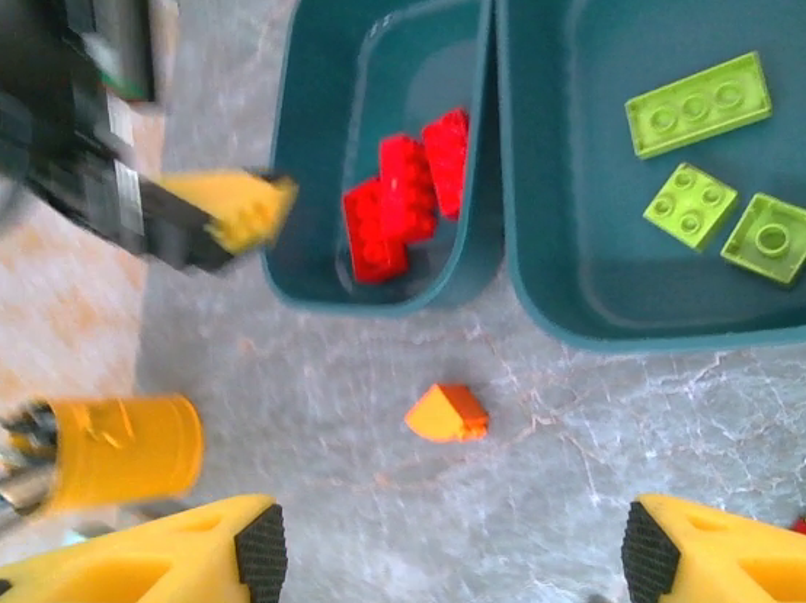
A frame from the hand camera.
Am I, at my fingertips, closer than 200 mm to the yellow pencil cup?
nope
how far is the orange lego away from the gripper tips
(in millimetres) Leave out the unit.
236
